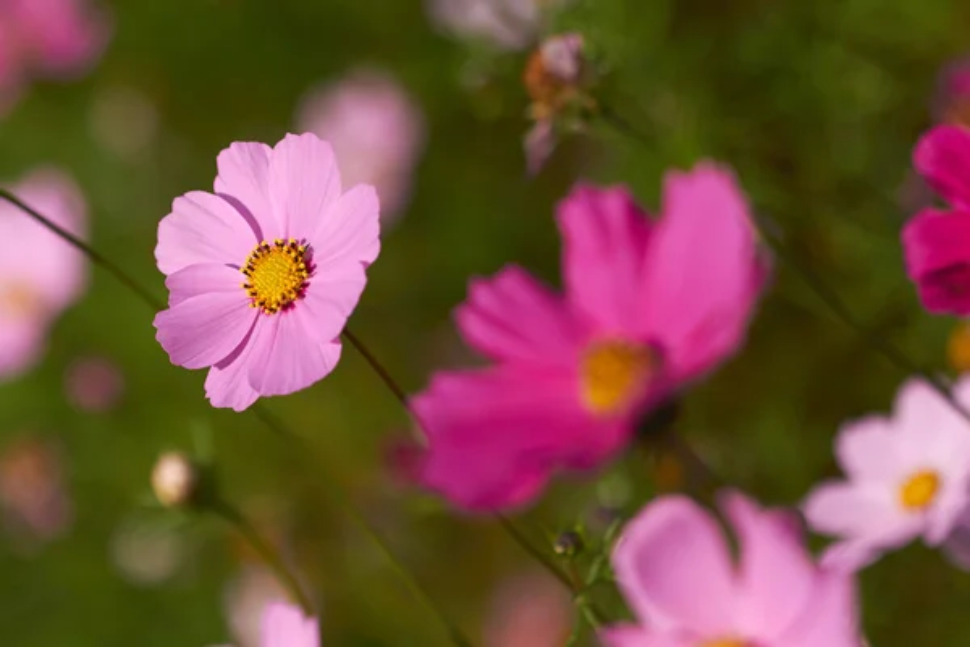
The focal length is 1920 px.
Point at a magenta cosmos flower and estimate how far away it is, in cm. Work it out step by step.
Position in the image: (590, 337)
Edges: (429, 486), (742, 198)
Span in pixels = √((742 − 429)² + (486 − 198)²) = 425 px
Real span ≈ 7.2 cm
Distance = focal length × real span / span in pixels = 1920 × 7.2 / 425 = 32.5 cm
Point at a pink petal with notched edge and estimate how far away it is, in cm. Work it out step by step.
Position in the image: (700, 270)
Edges: (692, 377), (710, 164)
Span in pixels = √((710 − 692)² + (377 − 164)²) = 214 px
Real span ≈ 3.4 cm
Distance = focal length × real span / span in pixels = 1920 × 3.4 / 214 = 30.5 cm
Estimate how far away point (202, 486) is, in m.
0.382
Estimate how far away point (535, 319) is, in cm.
32.9
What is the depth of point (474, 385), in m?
0.325
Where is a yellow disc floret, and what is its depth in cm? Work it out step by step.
Position in the image: (613, 374)
Edges: (586, 405), (642, 345)
Span in pixels = √((642 − 586)² + (405 − 345)²) = 82 px
Real span ≈ 1.4 cm
Distance = focal length × real span / span in pixels = 1920 × 1.4 / 82 = 32.8 cm
